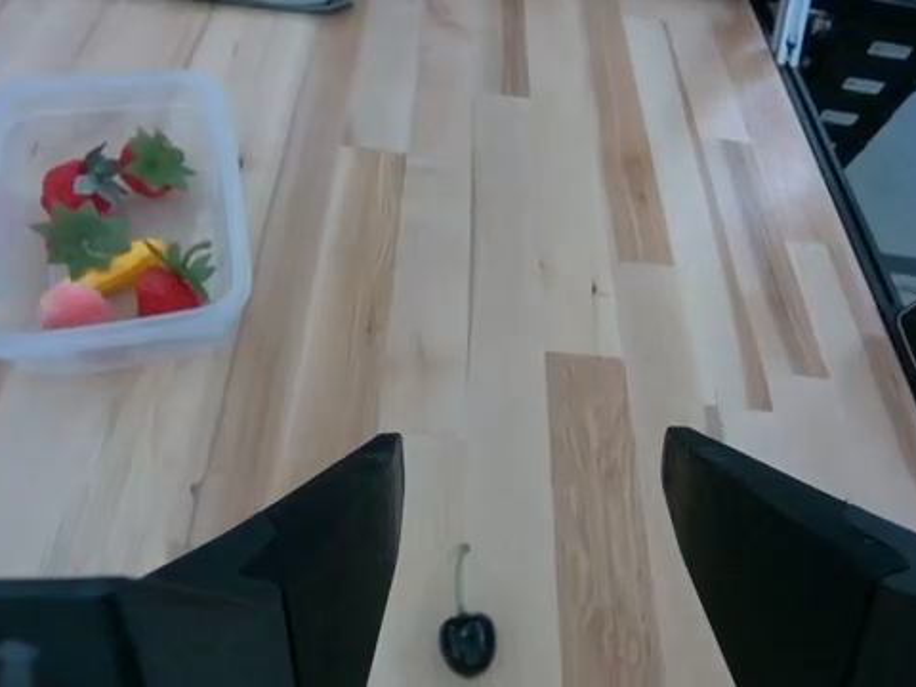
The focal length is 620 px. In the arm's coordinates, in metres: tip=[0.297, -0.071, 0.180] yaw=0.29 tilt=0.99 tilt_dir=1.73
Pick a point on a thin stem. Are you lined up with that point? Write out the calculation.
Thin stem: at (464, 577)
Spot straight below the gripper: (414, 652)
Gap right in the image ≈ 0.021 m
Gap up in the image ≈ 0.031 m
Image right, in the arm's axes = (cos(yaw), sin(yaw)) = (cos(0.29), sin(0.29)) = (0.958, 0.286)
Image up, in the arm's axes = (-sin(yaw), cos(yaw)) = (-0.286, 0.958)
Move = gap right · image right + gap up · image up = 0.021 · (0.958, 0.286) + 0.031 · (-0.286, 0.958) = (0.011, 0.036) m
Goal = tip + move = (0.297, -0.071) + (0.011, 0.036) = (0.308, -0.035) m
Length of the move = √(0.011² + 0.036²) = 0.038 m
Lined up (within 0.02 m)? 0.038 ≥ 0.02, so no
